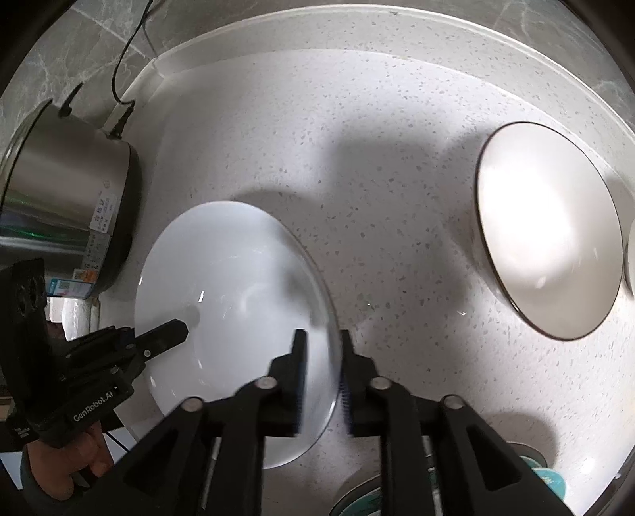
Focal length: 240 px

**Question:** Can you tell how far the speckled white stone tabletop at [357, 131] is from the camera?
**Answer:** 16.8 centimetres.

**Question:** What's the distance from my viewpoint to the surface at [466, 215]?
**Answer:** 14.0 centimetres.

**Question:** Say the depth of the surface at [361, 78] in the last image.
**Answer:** 17.3 centimetres.

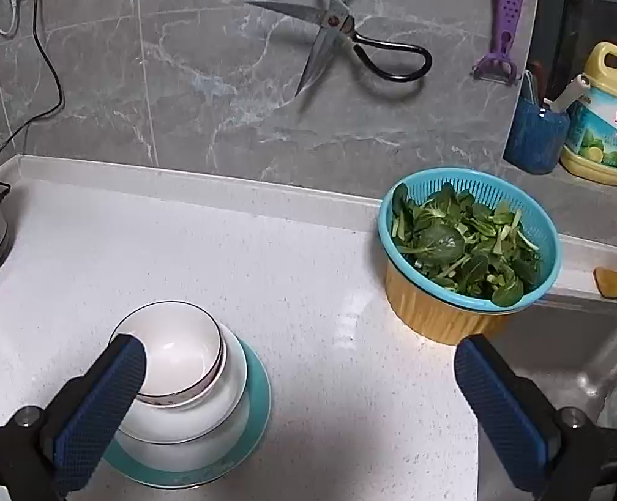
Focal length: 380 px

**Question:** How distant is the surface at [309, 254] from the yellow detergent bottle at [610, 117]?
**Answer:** 67.0 centimetres.

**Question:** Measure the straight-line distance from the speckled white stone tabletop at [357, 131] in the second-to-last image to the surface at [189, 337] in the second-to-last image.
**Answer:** 21.5 centimetres.

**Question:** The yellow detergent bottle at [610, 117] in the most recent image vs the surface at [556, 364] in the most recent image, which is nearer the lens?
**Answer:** The yellow detergent bottle at [610, 117] in the most recent image.

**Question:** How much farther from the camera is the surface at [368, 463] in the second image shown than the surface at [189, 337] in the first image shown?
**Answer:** 24.5 centimetres.

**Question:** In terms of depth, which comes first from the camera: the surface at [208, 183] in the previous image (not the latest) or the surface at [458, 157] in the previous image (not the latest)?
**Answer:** The surface at [458, 157] in the previous image (not the latest).

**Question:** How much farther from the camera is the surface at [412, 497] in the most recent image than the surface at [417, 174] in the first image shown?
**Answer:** 23.1 centimetres.

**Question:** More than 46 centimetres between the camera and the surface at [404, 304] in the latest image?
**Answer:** Yes.

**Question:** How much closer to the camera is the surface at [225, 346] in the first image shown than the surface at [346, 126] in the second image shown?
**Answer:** 47.8 centimetres.

